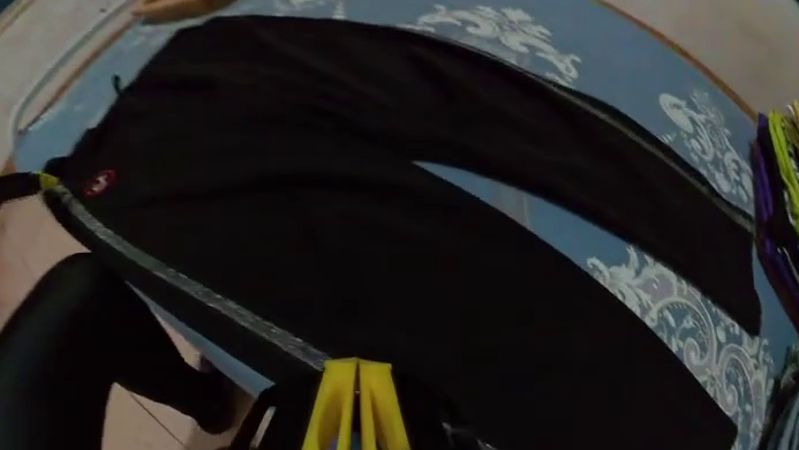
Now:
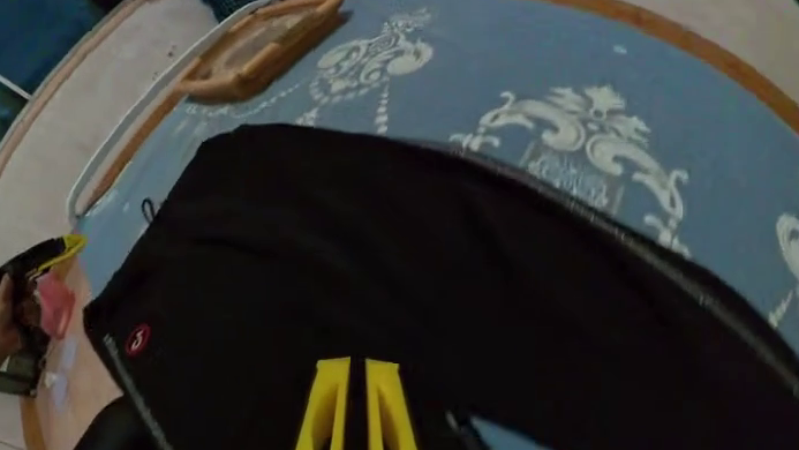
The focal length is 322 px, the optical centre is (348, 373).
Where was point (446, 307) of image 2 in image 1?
[403, 105]
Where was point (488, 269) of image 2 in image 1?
[432, 86]
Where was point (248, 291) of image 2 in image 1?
[229, 110]
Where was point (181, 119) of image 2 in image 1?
[136, 37]
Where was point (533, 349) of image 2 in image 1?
[473, 125]
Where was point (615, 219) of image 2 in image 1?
[526, 70]
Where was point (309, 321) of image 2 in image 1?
[289, 118]
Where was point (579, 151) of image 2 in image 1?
[495, 38]
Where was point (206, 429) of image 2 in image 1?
[182, 217]
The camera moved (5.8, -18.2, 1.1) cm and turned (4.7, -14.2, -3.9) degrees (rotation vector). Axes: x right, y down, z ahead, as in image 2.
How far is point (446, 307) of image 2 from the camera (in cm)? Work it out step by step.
Match in image 1: (403, 105)
Lens distortion: too large to triangulate
Estimated depth ≈ 23.2 cm
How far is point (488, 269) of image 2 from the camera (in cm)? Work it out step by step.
Match in image 1: (432, 86)
Lens distortion: too large to triangulate
Estimated depth ≈ 22.4 cm
